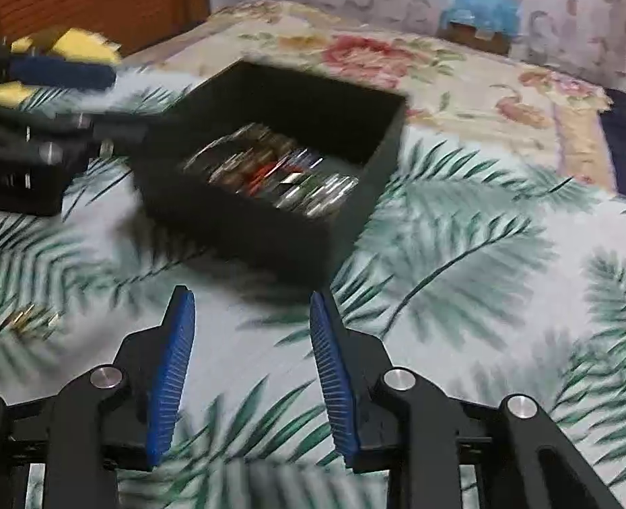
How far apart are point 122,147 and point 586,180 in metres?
0.925

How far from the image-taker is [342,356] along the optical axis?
0.098 meters

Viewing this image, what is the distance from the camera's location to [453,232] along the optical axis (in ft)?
0.805

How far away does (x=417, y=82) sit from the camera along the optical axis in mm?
1008

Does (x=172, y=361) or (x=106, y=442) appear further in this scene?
(x=172, y=361)

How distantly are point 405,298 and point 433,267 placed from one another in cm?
2.8

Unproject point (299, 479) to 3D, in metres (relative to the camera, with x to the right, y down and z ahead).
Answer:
(-0.002, 0.093, 0.153)

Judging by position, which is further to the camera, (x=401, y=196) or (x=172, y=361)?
(x=401, y=196)

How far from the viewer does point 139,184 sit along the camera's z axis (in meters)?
0.217

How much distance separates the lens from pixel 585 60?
1.535 m

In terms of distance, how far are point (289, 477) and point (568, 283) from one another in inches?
7.47

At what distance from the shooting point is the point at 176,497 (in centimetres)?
14.3

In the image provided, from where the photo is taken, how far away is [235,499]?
0.145 metres

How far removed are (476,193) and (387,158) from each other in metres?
0.080

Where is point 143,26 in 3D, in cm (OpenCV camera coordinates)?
(-51.6, -70.6, 107.2)

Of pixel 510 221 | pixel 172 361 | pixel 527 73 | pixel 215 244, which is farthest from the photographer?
pixel 527 73

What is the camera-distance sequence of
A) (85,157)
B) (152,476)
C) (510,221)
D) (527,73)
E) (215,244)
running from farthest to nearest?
(527,73), (510,221), (215,244), (152,476), (85,157)

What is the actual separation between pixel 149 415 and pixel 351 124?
0.239 meters

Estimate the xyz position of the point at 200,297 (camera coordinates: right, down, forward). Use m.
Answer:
(-0.057, 0.023, 0.210)

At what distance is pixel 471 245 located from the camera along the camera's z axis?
0.239 meters

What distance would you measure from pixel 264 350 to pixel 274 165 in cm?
11.0

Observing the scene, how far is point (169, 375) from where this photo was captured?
0.282 ft

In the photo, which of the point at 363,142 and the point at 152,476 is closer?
the point at 152,476
